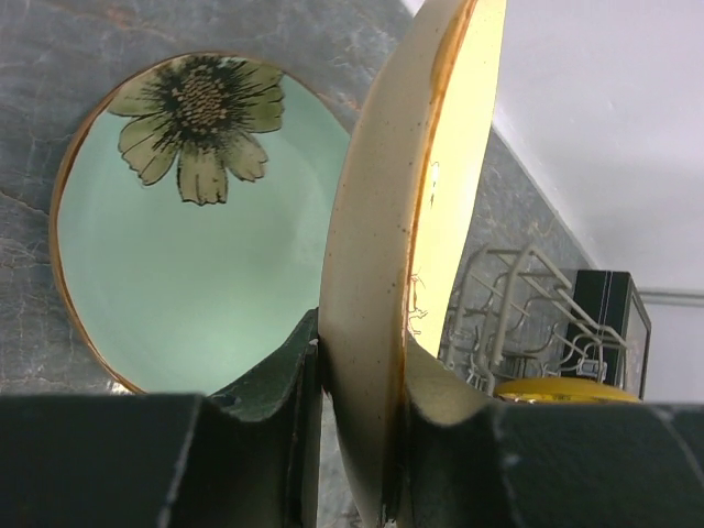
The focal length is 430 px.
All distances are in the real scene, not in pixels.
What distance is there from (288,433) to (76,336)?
166 mm

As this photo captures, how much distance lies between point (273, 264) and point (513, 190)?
14.56 inches

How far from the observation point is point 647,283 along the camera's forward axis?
904mm

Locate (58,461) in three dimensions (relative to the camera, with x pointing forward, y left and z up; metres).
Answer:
(0.031, 0.022, -0.014)

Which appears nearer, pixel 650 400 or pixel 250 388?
pixel 250 388

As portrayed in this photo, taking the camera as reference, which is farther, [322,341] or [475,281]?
[475,281]

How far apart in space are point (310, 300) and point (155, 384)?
0.378ft

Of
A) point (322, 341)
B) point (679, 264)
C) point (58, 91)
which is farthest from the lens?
point (679, 264)

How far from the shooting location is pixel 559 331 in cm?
67.1

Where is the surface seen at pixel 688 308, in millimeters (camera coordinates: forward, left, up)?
(886, -685, -89)

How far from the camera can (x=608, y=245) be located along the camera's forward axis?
30.68 inches

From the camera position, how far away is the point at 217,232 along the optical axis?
0.239 meters

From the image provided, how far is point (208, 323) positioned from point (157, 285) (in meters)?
0.035

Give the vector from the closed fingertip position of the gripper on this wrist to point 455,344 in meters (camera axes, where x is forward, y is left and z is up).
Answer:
(0.291, -0.101, -0.062)

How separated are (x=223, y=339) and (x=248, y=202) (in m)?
0.079

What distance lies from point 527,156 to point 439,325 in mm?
395

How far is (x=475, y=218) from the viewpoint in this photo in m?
0.463

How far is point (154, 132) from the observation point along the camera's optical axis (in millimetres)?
205

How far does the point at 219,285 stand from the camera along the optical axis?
0.243 metres

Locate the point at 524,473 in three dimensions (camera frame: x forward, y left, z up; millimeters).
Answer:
(35, -14, -17)

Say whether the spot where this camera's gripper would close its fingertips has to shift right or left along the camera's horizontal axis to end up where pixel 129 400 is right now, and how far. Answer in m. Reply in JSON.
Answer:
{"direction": "left", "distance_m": 0.017}

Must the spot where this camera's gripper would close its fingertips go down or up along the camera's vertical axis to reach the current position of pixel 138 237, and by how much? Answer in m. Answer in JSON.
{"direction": "up", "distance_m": 0.032}

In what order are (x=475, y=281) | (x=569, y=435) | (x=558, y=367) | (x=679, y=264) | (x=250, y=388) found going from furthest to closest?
(x=679, y=264) → (x=558, y=367) → (x=475, y=281) → (x=250, y=388) → (x=569, y=435)

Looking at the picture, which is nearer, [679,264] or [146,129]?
[146,129]

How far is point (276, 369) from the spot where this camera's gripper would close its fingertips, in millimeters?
59

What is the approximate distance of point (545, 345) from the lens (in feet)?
1.984

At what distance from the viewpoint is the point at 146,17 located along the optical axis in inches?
8.39
